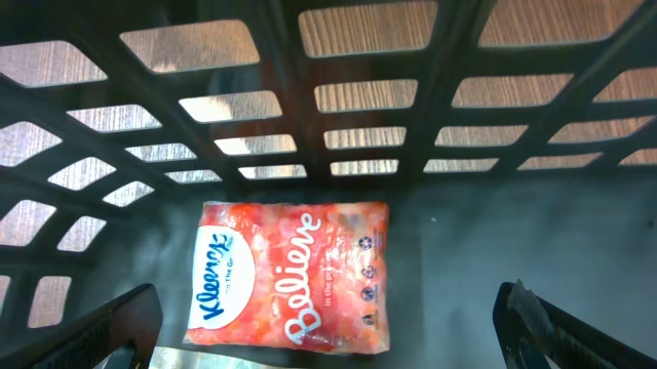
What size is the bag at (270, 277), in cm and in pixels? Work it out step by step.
Actual span ≈ 6.8 cm
Edges: (193, 277), (385, 278)
Span in pixels = √((385 - 193)² + (278 - 277)²) = 192 px
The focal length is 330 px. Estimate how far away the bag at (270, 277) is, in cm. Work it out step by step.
Depth = focal length × actual span / span in pixels = 330 × 6.8 / 192 = 11.7 cm
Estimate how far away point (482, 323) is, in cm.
13.4
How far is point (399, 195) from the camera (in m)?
0.148
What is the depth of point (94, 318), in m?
0.072
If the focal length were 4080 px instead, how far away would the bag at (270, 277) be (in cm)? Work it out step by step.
Depth = focal length × actual span / span in pixels = 4080 × 6.8 / 192 = 144.5 cm
